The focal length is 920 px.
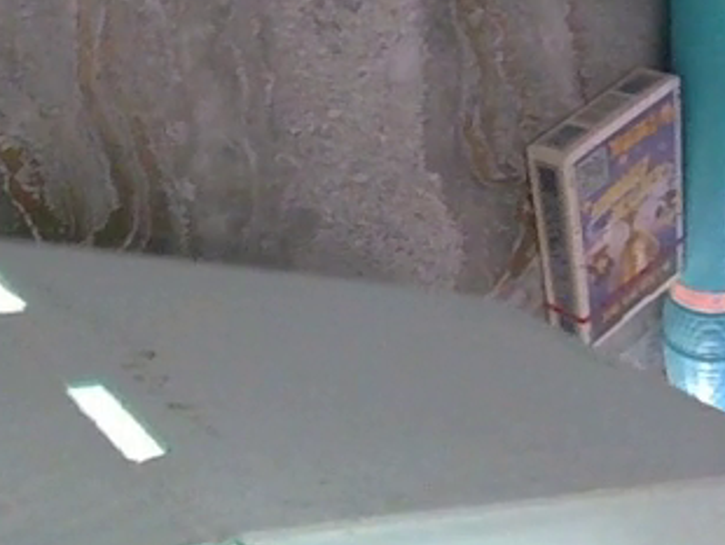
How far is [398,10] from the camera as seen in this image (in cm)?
26.3

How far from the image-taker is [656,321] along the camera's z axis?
41.5 centimetres

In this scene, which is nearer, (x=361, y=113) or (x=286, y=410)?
(x=286, y=410)

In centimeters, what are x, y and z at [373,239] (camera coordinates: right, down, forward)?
(0.3, -1.0, 28.8)

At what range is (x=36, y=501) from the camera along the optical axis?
0.098 meters

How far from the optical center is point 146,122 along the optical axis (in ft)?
0.741

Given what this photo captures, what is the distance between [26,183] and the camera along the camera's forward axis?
21.2cm

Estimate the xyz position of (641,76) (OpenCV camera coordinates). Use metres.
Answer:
(0.098, -0.068, 0.332)

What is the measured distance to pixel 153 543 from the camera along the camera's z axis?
8.8cm

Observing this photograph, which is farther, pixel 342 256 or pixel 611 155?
pixel 611 155

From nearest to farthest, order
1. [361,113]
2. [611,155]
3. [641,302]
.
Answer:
[361,113] → [611,155] → [641,302]

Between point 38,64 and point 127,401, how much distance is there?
0.111 meters

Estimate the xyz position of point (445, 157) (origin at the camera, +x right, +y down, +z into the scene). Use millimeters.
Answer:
(26, -35, 294)

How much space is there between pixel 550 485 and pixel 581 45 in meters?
0.223

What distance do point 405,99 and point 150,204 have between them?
85 millimetres

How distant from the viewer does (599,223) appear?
327 millimetres

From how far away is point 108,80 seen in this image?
0.216 meters

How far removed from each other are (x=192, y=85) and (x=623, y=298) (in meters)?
0.197

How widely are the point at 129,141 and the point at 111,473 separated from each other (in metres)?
0.137

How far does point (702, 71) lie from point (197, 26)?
0.189m

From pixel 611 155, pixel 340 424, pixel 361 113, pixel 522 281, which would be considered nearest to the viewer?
pixel 340 424

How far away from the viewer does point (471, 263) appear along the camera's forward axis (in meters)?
0.320

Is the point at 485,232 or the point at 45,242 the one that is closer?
the point at 45,242
